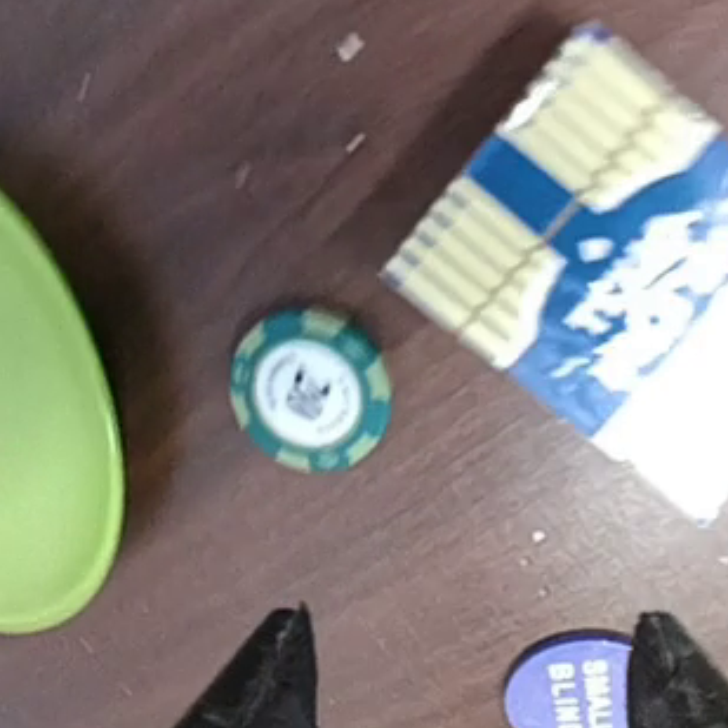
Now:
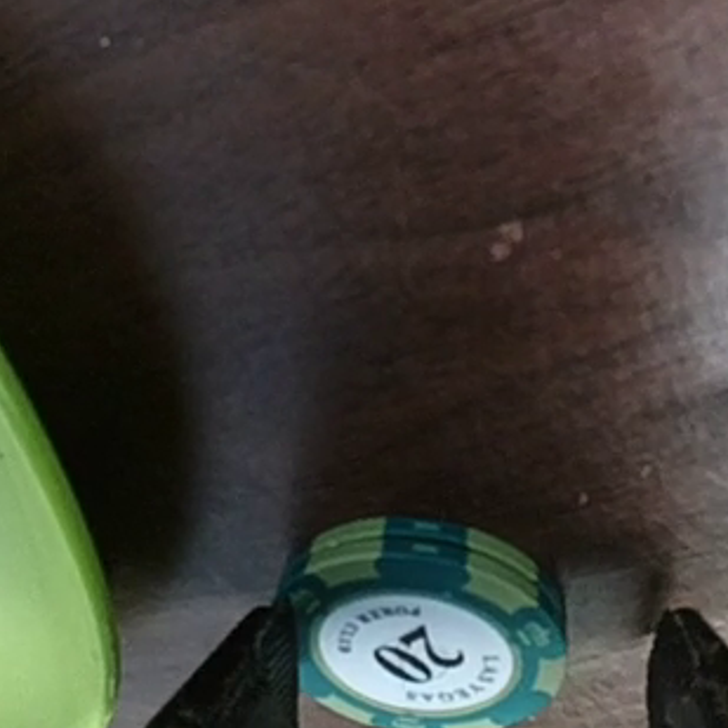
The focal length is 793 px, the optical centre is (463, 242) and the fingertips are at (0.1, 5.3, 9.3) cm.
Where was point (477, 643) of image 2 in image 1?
[331, 369]
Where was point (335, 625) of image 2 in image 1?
[261, 387]
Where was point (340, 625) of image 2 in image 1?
[263, 386]
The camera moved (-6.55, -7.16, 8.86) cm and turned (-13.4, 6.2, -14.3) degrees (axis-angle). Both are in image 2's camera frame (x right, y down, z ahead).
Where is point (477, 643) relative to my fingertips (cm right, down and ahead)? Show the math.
Same point in image 1: (331, 369)
Lens distortion: noticeable, but triangulation still works here
Without the rotation = (331, 369) rotated by (13.4, -6.2, 14.3) degrees = (237, 137)
Disparity in y = 137 - 643 = -506 px
Pixels from centre = 137 - 242 = -105 px
Depth = (focal length · move down - pixels from centre · move ahead) / disparity = (793 · (-7.16) - (-105) · 8.86) / (-506) = (-5677.88 - (-930.3)) / (-506) = -4747.58 / (-506) = 9.4 cm
Right of the camera ≈ 0.2 cm
Down from the camera ≈ 5.2 cm
Offset = (right, down, depth) - fingertips = (0.2, 5.2, 9.4) - (0.1, 5.3, 9.3) = (0.1, -0.1, 0.1) cm
Would the fingertips close on that exact spot? yes
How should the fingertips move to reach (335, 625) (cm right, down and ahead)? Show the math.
Same point in image 1: (261, 387)
Lens distortion: noticeable, but triangulation still works here
Without the rotation = (261, 387) rotated by (13.4, -6.2, 14.3) degrees = (162, 137)
Disparity in y = 137 - 625 = -488 px
Pixels from centre = 137 - 242 = -105 px
Depth = (focal length · move down - pixels from centre · move ahead) / disparity = (793 · (-7.16) - (-105) · 8.86) / (-488) = (-5677.88 - (-930.3)) / (-488) = -4747.58 / (-488) = 9.7 cm
Right of the camera ≈ -1.7 cm
Down from the camera ≈ 5.2 cm
Offset = (right, down, depth) - fingertips = (-1.7, 5.2, 9.7) - (0.1, 5.3, 9.3) = (-1.8, -0.1, 0.4) cm
Would the fingertips close on that exact spot? yes
